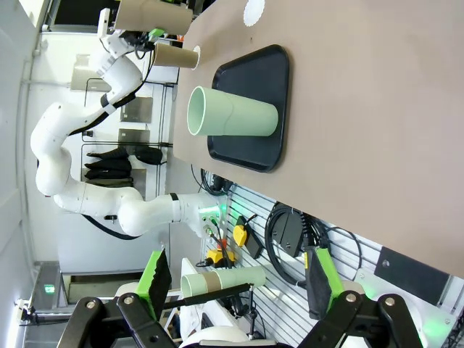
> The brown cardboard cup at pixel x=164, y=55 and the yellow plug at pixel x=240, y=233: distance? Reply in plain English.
Around 65.9cm, point to point.
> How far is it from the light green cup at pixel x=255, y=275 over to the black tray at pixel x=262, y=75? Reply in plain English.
The distance is about 56.9cm.
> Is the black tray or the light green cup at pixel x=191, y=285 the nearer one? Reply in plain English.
Looks like the black tray.
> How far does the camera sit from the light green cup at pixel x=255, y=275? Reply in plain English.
That's 76.7cm.
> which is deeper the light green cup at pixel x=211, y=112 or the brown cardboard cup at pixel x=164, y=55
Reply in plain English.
I'd go with the brown cardboard cup.
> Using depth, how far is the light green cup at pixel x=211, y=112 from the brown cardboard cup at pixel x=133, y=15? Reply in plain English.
It comes to 26.9cm.
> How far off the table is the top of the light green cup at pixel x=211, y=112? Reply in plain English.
It reaches 15.8cm.
